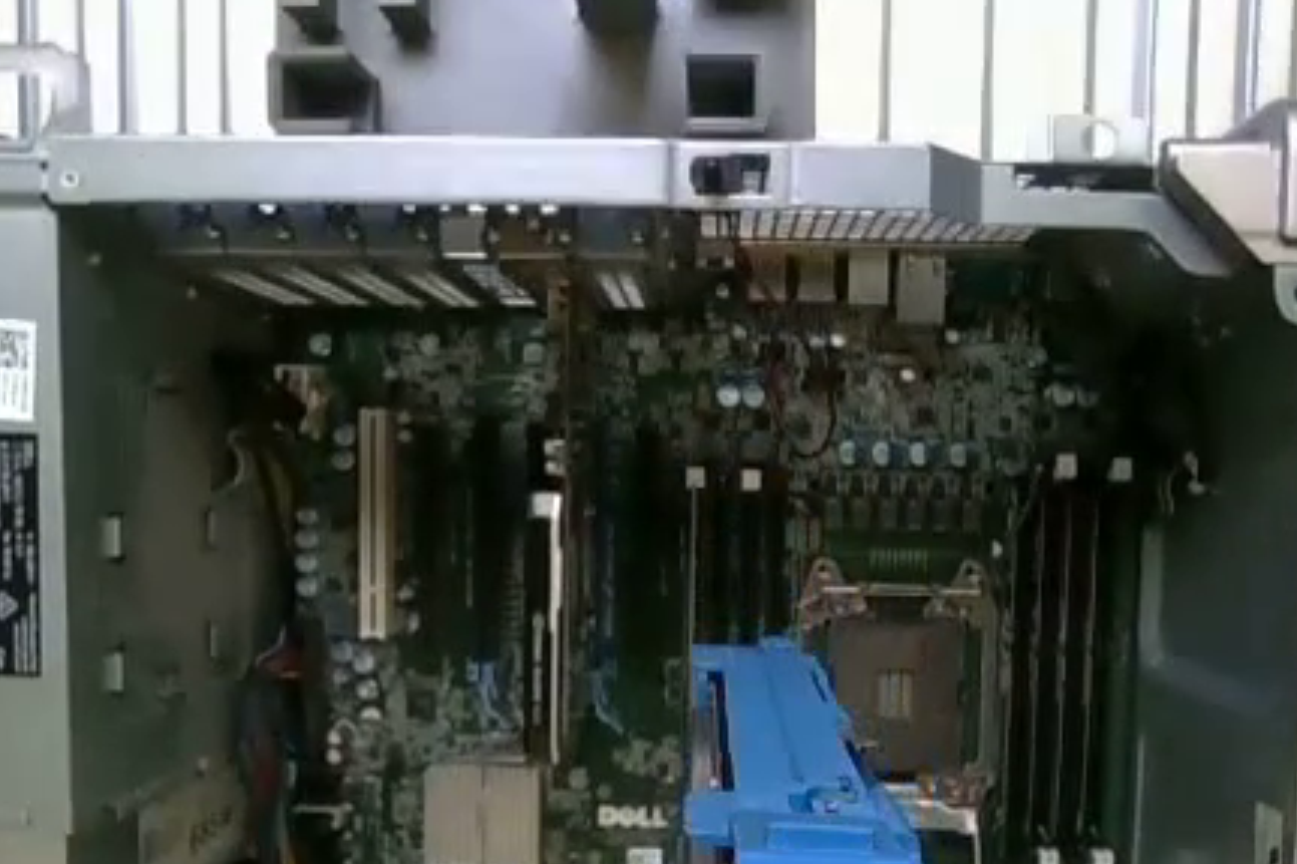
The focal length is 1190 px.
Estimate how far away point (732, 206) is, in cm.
29.5
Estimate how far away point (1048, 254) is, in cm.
41.1
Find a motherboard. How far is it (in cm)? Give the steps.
Location: (895, 468)
Endpoints: (306, 649), (1133, 617)
Size in pixels = √((1133 - 306)² + (649 - 617)²) = 828 px
Actual size ≈ 31.2 cm
Distance from the camera = focal length × actual size / size in pixels = 1190 × 31.2 / 828 = 44.8 cm
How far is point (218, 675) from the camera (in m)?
0.40
